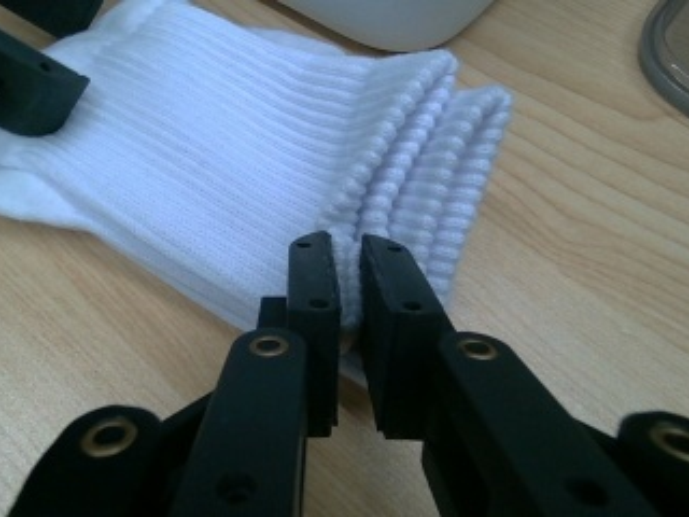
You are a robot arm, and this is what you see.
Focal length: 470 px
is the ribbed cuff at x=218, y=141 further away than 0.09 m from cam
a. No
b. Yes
b

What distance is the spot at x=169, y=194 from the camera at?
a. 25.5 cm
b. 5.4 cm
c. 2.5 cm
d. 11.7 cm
d

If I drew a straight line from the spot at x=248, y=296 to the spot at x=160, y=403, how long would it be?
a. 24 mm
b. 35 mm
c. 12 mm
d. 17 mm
b

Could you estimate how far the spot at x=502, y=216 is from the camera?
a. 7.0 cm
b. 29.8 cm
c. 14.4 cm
c

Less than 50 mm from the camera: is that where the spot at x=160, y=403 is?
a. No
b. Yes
a

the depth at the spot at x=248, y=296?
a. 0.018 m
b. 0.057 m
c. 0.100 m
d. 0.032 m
c

